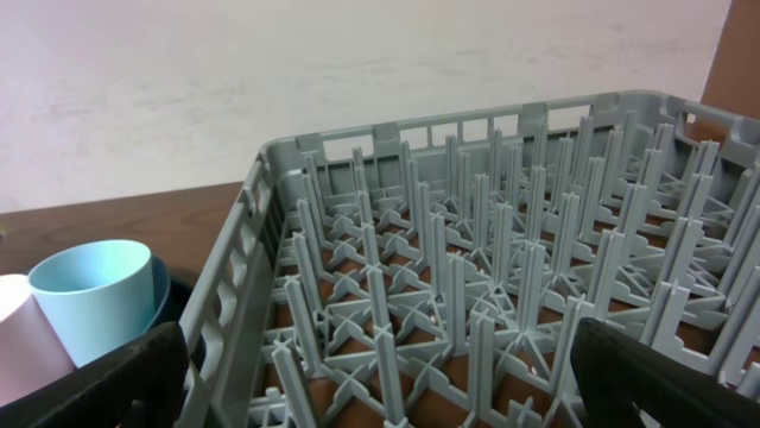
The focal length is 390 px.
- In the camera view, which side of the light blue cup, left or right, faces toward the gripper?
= right
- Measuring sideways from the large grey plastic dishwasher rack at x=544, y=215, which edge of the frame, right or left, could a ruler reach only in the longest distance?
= left
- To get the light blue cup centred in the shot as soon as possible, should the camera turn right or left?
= left
